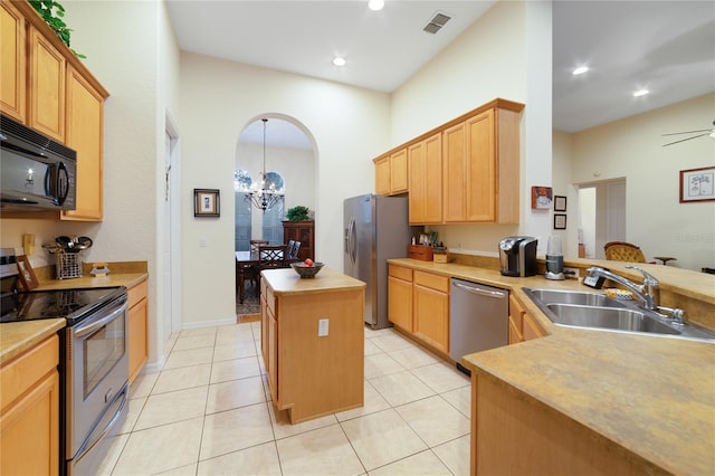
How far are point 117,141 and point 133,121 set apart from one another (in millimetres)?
214

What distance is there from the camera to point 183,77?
3654mm

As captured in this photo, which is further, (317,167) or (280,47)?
(317,167)

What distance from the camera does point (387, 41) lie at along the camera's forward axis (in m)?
3.51

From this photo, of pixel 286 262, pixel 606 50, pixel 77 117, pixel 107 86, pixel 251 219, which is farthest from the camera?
pixel 251 219

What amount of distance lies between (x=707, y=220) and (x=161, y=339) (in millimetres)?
7239

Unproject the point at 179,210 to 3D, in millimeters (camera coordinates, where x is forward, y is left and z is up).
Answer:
(3541, 2137, 328)

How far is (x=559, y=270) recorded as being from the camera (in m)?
2.34

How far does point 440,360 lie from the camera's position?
2873 millimetres

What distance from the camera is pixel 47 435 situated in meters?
1.23

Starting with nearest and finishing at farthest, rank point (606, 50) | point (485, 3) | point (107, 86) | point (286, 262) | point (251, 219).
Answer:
point (107, 86) → point (485, 3) → point (606, 50) → point (286, 262) → point (251, 219)

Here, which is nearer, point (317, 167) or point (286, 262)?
point (317, 167)

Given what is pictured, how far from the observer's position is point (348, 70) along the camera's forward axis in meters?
4.11

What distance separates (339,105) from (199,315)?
3.48 meters

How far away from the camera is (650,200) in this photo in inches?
196

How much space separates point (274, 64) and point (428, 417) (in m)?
4.33

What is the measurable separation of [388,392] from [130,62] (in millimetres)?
3478

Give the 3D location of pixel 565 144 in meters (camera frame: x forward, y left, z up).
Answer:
(6.24, -4.40, 1.97)

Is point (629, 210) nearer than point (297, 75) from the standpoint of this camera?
No

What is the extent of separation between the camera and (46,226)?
2238 mm

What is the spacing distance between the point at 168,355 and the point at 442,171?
3.37 meters

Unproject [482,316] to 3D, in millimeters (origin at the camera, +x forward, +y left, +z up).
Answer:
(2373, -1001, -633)

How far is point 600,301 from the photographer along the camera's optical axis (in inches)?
68.7
